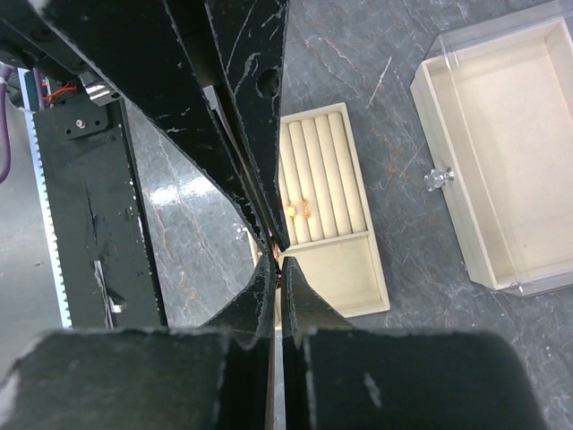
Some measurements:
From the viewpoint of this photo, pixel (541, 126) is 13.5 in away.
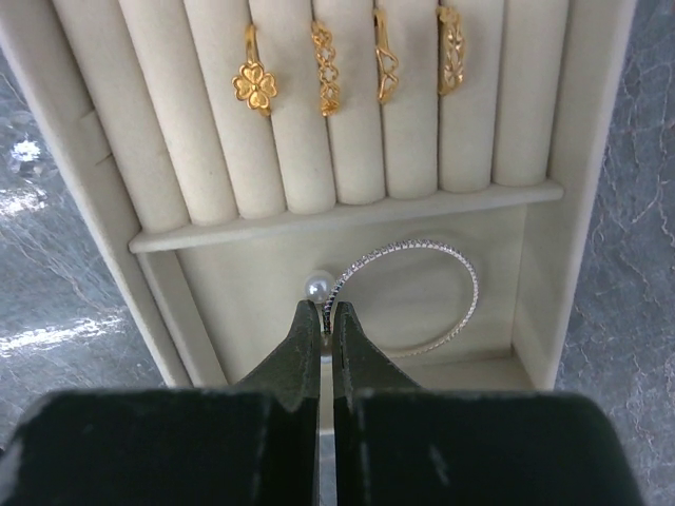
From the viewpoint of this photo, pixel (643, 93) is 4.9 in away.
